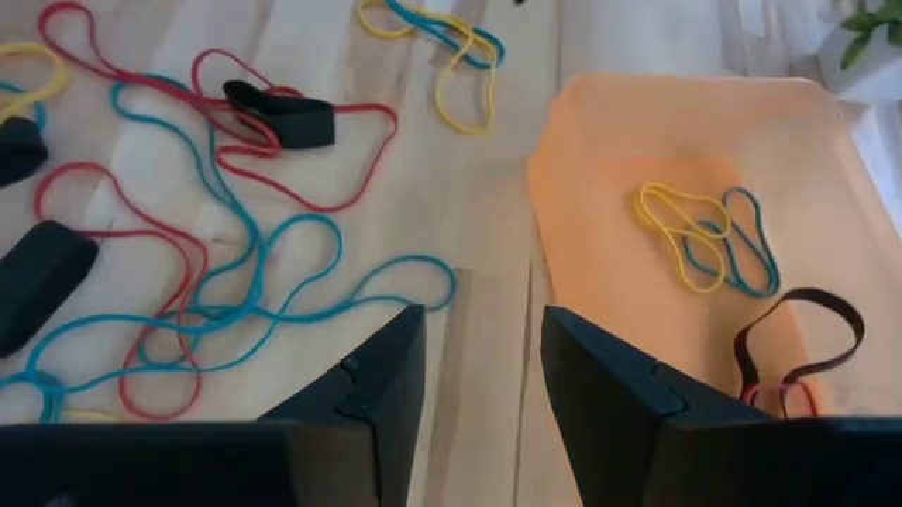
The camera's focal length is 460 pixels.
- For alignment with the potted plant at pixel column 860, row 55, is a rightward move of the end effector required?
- yes
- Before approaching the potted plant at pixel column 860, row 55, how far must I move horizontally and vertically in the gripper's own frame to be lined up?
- Go 30.1 centimetres right and 7.3 centimetres up.
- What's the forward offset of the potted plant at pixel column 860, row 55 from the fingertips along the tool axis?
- Around 28.2 centimetres forward.
